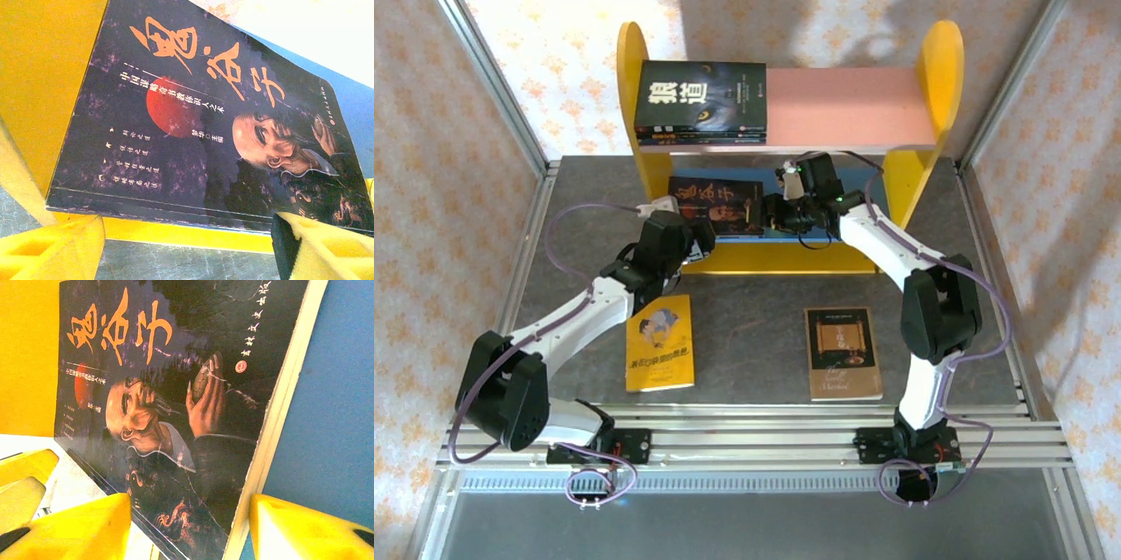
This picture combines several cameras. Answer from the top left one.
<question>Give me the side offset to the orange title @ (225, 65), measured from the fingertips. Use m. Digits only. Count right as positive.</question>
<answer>0.027</answer>
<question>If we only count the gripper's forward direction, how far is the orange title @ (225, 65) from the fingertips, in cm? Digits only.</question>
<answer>10.4</answer>
